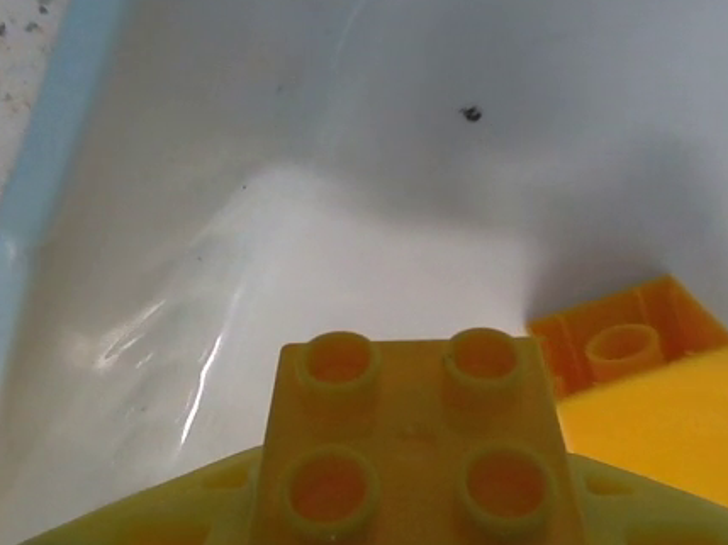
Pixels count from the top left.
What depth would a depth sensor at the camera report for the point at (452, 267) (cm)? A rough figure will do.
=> 14
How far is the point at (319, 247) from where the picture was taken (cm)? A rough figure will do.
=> 14
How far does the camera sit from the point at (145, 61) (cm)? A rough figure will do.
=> 13
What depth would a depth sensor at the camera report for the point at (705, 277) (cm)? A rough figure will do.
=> 13
